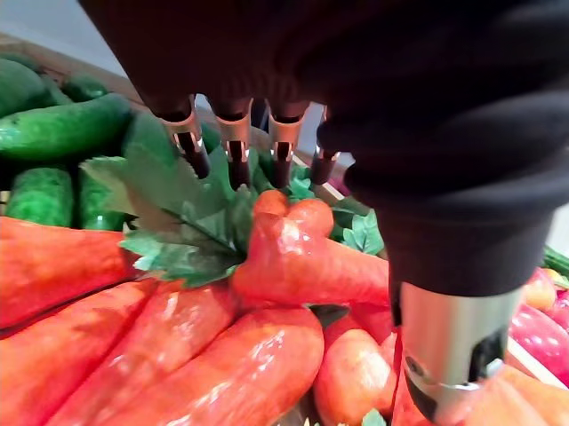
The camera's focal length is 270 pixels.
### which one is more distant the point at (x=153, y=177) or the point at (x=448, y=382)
That would be the point at (x=153, y=177).

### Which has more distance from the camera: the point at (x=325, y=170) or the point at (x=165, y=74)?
The point at (x=325, y=170) is farther.

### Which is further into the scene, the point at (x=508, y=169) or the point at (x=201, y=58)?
The point at (x=201, y=58) is the farther one.

